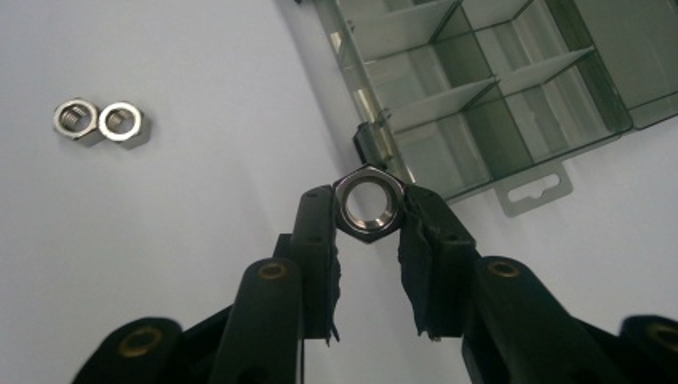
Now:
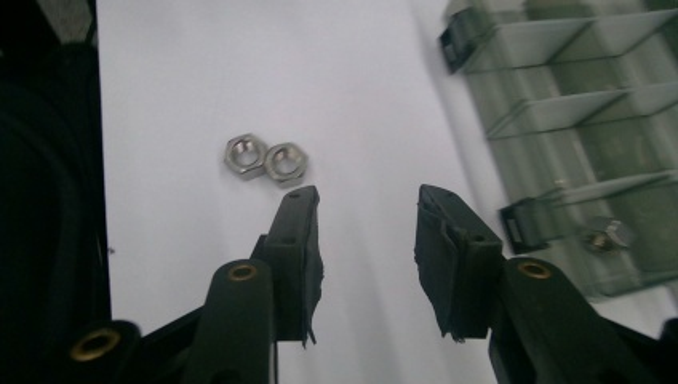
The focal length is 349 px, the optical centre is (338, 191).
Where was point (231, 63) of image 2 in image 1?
[51, 20]
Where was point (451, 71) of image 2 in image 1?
[299, 0]
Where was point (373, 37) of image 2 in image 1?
out of view
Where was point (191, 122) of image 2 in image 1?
[16, 92]
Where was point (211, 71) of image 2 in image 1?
[30, 32]
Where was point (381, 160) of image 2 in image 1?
[229, 105]
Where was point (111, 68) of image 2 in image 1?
out of view
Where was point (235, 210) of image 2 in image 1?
[81, 176]
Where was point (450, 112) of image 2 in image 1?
[300, 45]
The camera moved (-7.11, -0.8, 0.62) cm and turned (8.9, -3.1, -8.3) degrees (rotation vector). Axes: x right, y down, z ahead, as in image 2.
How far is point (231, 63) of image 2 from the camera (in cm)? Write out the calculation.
Match in image 1: (51, 20)
Lens distortion: small
Corrected for the turn = (51, 20) rotated by (-8.9, 3.1, 8.3) degrees = (119, 54)
Parallax in x = 119 − 231 = -112 px
Pixels from centre = 119 − 338 = -219 px
Depth = (focal length × move right − pixels from centre × move ahead) / parallax = (349 × (-7.11) − (-219) × 0.62) / (-112) = (-2481.39 − (-135.78)) / (-112) = -2345.61 / (-112) = 20.9 cm
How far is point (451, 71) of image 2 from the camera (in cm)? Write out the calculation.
Match in image 1: (299, 0)
Lens distortion: small
Corrected for the turn = (299, 0) rotated by (-8.9, 3.1, 8.3) degrees = (342, 64)
Parallax in x = 342 − 451 = -109 px
Pixels from centre = 342 − 338 = 4 px
Depth = (focal length × move right − pixels from centre × move ahead) / parallax = (349 × (-7.11) − 4 × 0.62) / (-109) = (-2481.39 − 2.48) / (-109) = -2483.87 / (-109) = 22.8 cm
